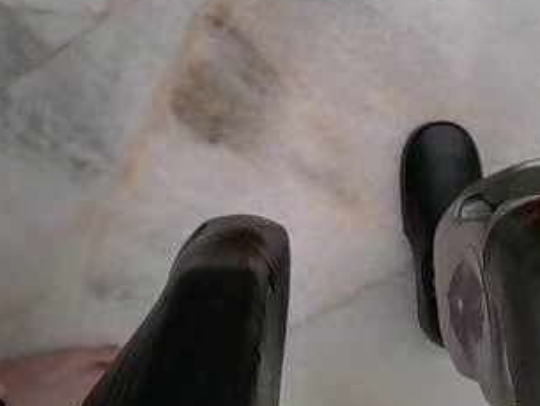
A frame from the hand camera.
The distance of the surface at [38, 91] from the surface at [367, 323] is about 35 centimeters.
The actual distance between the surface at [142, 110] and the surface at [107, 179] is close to 7 centimeters.
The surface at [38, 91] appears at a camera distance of 65 centimeters.
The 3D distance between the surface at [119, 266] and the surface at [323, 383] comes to 21 centimeters.
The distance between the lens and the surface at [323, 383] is 64 centimeters.
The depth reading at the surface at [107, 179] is 65 centimeters.
